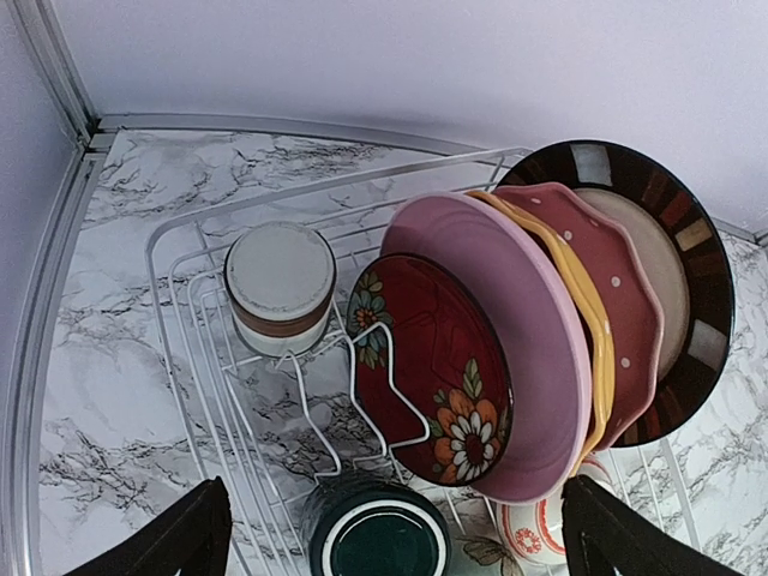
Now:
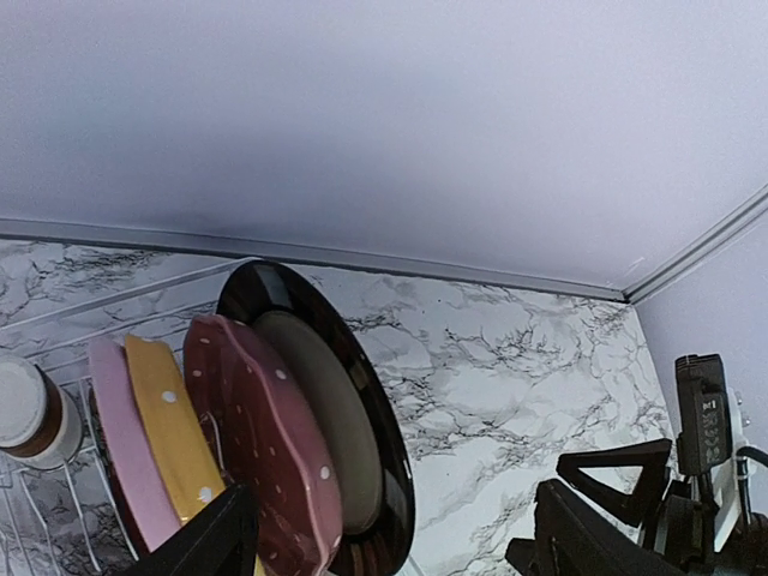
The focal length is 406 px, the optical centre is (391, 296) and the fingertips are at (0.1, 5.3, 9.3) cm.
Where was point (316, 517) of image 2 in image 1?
[658, 358]
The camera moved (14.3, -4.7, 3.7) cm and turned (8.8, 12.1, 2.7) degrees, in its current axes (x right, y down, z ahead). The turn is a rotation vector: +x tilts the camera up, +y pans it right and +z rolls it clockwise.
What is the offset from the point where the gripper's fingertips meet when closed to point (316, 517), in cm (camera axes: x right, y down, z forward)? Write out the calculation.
Match in image 1: (658, 358)
Lens distortion: too large to triangulate
Estimated depth ≈ 17.3 cm
Right of the camera ≈ -3.6 cm
Down from the camera ≈ 10.6 cm
Offset = (right, down, depth) - fingertips = (-3.6, 10.6, 17.3) - (0.1, 5.3, 9.3) = (-3.7, 5.3, 8.0) cm
Between the fingers? no
